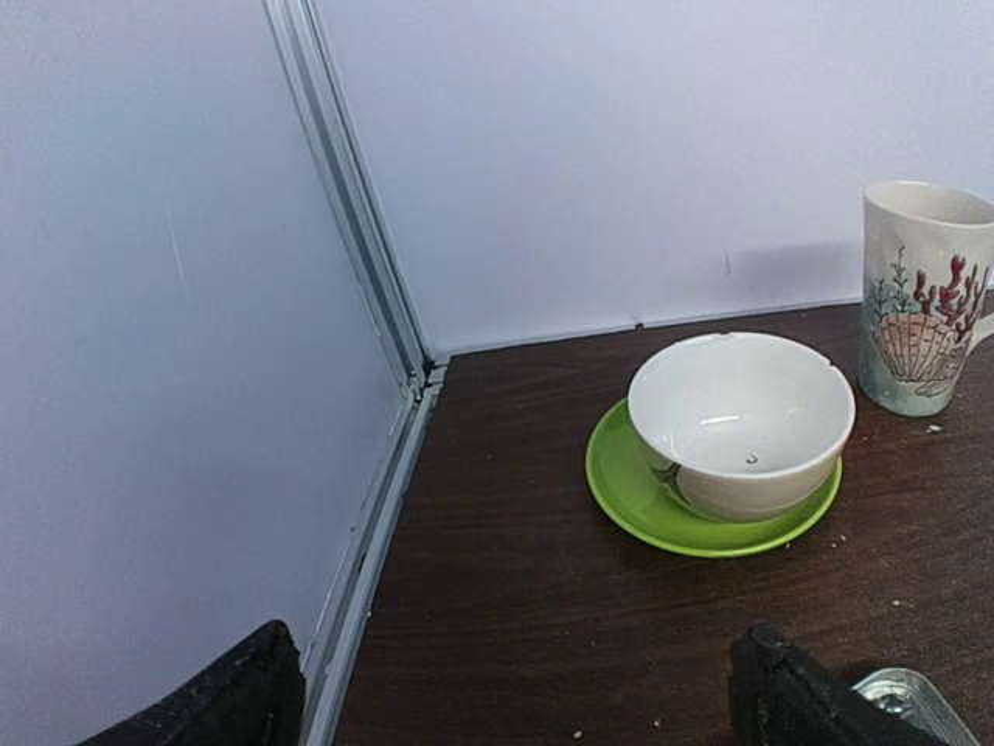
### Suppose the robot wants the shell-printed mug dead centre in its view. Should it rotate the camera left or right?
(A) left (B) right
(B) right

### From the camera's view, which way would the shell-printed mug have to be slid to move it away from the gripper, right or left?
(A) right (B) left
(A) right

